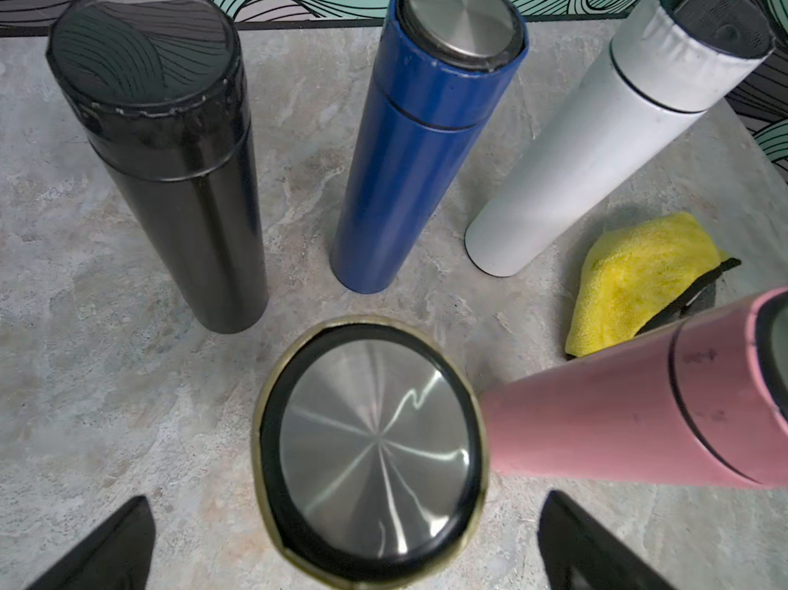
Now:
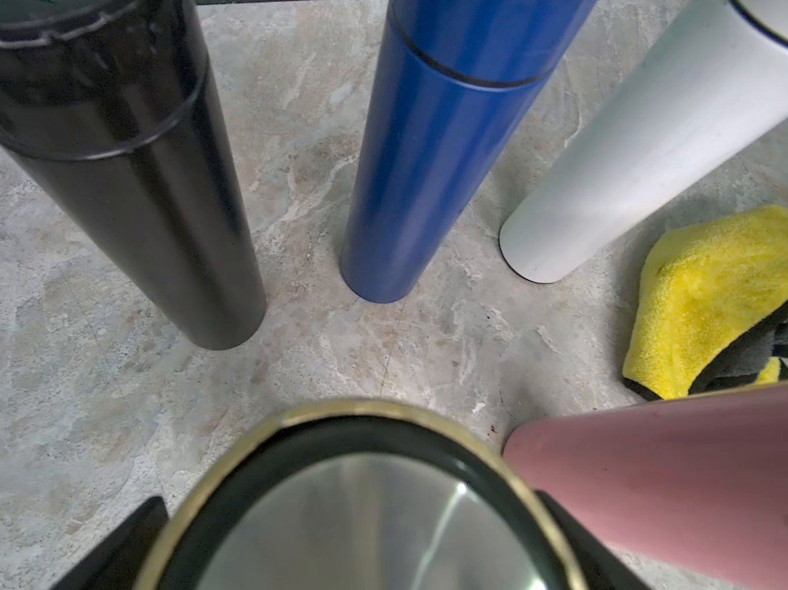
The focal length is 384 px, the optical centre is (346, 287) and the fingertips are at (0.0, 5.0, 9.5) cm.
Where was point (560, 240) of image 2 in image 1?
[511, 241]
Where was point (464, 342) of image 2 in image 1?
[436, 326]
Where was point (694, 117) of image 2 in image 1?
[599, 147]
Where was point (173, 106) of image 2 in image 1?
[229, 148]
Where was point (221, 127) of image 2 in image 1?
[252, 157]
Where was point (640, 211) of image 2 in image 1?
[570, 217]
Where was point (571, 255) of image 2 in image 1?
[521, 252]
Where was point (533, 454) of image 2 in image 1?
[492, 411]
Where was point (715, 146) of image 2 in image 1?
[615, 170]
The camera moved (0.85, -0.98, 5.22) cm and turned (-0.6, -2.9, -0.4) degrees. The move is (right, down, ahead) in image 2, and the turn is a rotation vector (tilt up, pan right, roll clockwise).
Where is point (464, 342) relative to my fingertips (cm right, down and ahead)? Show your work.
Match in image 1: (436, 326)
Lens distortion: small
Corrected for the turn = (436, 326) rotated by (0.6, 2.9, 0.4) degrees = (456, 323)
Disparity in y = 323 - 342 = -19 px
Pixels from centre = 323 - 287 = 36 px
Depth = (focal length * move down - pixels from centre * move ahead) / disparity = (384 * (-0.98) - 36 * 5.22) / (-19) = (-376.32 - 187.92) / (-19) = -564.24 / (-19) = 29.7 cm
Right of the camera ≈ 9.1 cm
Down from the camera ≈ 3.9 cm
From the fingertips = (right, down, depth) - fingertips = (9.1, 3.9, 29.7) - (0.0, 5.0, 9.5) = (9.1, -1.1, 20.2) cm
If I closed now, would that point be between the fingertips? no
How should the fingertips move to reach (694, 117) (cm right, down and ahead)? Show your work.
Match in image 1: (599, 147)
Lens distortion: small
Corrected for the turn = (599, 147) rotated by (0.6, 2.9, 0.4) degrees = (630, 139)
Disparity in x = 630 - 694 = -64 px
Pixels from centre = 630 - 346 = 284 px
Depth = (focal length * move right - pixels from centre * move ahead) / disparity = (384 * 0.85 - 284 * 5.22) / (-64) = (326.4 - 1482.48) / (-64) = -1156.08 / (-64) = 18.1 cm
Right of the camera ≈ 16.5 cm
Down from the camera ≈ -7.5 cm
From the fingertips = (right, down, depth) - fingertips = (16.5, -7.5, 18.1) - (0.0, 5.0, 9.5) = (16.5, -12.5, 8.6) cm
If I closed now, would that point be between the fingertips? no
